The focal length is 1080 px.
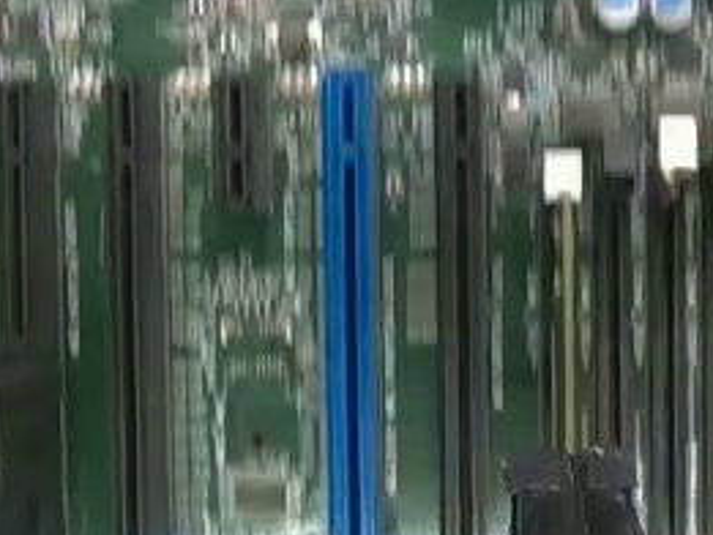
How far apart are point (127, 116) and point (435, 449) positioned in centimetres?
8.5

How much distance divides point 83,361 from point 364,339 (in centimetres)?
5.5

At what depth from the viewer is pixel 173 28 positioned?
20.9 cm

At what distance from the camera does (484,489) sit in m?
0.208

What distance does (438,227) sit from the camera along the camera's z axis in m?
0.202

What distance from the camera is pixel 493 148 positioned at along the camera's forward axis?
0.664 feet

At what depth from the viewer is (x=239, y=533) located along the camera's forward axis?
218 mm

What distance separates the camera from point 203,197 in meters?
0.212

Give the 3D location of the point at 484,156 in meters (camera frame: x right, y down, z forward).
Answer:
(0.024, -0.021, 0.201)

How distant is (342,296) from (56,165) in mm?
61

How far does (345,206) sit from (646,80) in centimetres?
6.1

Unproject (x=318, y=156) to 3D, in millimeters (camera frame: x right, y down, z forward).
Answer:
(-7, -21, 208)

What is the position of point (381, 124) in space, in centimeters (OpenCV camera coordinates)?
(0.5, -2.7, 20.5)

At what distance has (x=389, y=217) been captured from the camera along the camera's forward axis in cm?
20.7

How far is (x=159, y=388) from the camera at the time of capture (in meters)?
0.215

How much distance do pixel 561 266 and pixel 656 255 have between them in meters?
0.018

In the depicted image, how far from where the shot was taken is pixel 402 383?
0.688 ft

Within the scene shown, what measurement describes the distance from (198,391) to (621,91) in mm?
99
